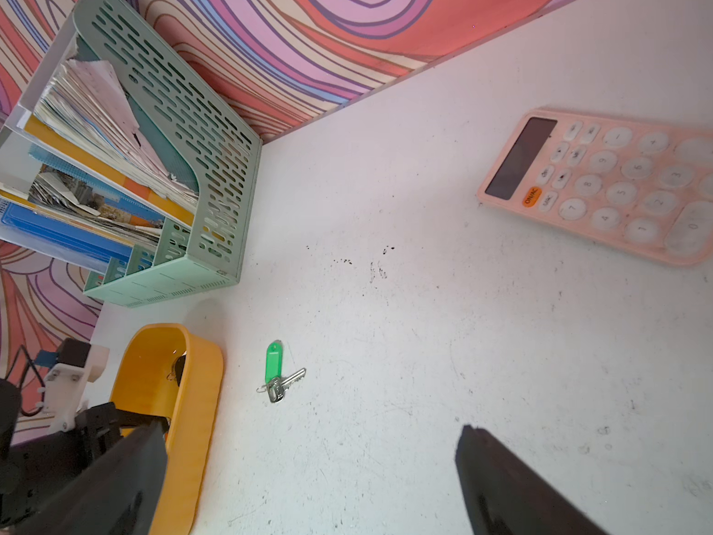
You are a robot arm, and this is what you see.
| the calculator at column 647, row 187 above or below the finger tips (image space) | above |
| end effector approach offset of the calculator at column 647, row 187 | 5.9 inches |
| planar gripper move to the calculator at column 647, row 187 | right 8.9 inches / up 1.6 inches |
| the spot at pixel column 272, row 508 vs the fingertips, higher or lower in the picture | lower |
